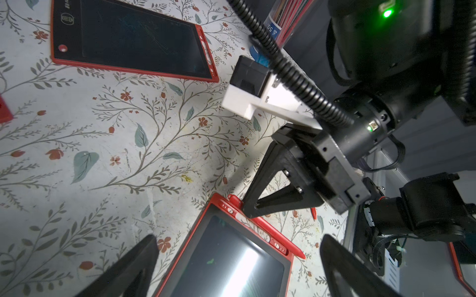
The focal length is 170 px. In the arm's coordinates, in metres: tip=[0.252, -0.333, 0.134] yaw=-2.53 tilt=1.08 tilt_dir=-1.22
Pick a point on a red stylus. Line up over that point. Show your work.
Red stylus: at (261, 222)
Where the gripper would land: (191, 249)
Error right in the image ≈ 0.088 m
Error up in the image ≈ 0.031 m
Image right, in the arm's axes = (cos(yaw), sin(yaw)) = (cos(-2.53), sin(-2.53)) = (-0.819, -0.574)
Image up, in the arm's axes = (-sin(yaw), cos(yaw)) = (0.574, -0.819)
Move = error right × image right + error up × image up = 0.088 × (-0.819, -0.574) + 0.031 × (0.574, -0.819) = (-0.054, -0.076) m
New position = tip + move = (0.252, -0.333) + (-0.054, -0.076) = (0.198, -0.409) m
Length of the move = √((-0.054)² + (-0.076)²) = 0.093 m
Already lined up (within 0.02 m)? 0.093 ≥ 0.02, so no
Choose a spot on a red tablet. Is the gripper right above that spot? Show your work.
Red tablet: at (106, 34)
Where the gripper would land: (191, 249)
Error right in the image ≈ -0.163 m
Error up in the image ≈ 0.251 m
Image right, in the arm's axes = (cos(yaw), sin(yaw)) = (cos(-2.53), sin(-2.53)) = (-0.819, -0.574)
Image up, in the arm's axes = (-sin(yaw), cos(yaw)) = (0.574, -0.819)
Move = error right × image right + error up × image up = -0.163 × (-0.819, -0.574) + 0.251 × (0.574, -0.819) = (0.278, -0.112) m
New position = tip + move = (0.252, -0.333) + (0.278, -0.112) = (0.530, -0.445) m
Length of the move = √(0.278² + (-0.112)²) = 0.300 m
Lined up (within 0.02 m)? 0.300 ≥ 0.02, so no
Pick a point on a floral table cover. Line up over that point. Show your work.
Floral table cover: at (121, 147)
Where the gripper would land: (191, 249)
Error right in the image ≈ -0.096 m
Error up in the image ≈ 0.095 m
Image right, in the arm's axes = (cos(yaw), sin(yaw)) = (cos(-2.53), sin(-2.53)) = (-0.819, -0.574)
Image up, in the arm's axes = (-sin(yaw), cos(yaw)) = (0.574, -0.819)
Move = error right × image right + error up × image up = -0.096 × (-0.819, -0.574) + 0.095 × (0.574, -0.819) = (0.133, -0.023) m
New position = tip + move = (0.252, -0.333) + (0.133, -0.023) = (0.385, -0.356) m
Length of the move = √(0.133² + (-0.023)²) = 0.135 m
Already lined up (within 0.02 m)? 0.135 ≥ 0.02, so no
